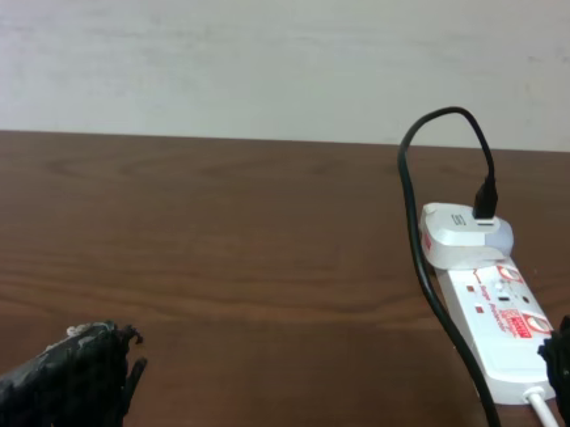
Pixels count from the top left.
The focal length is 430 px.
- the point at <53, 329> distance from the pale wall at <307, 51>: 0.420 m.
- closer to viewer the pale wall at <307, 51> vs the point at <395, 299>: The point at <395, 299>.
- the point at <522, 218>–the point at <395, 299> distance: 0.199 m.
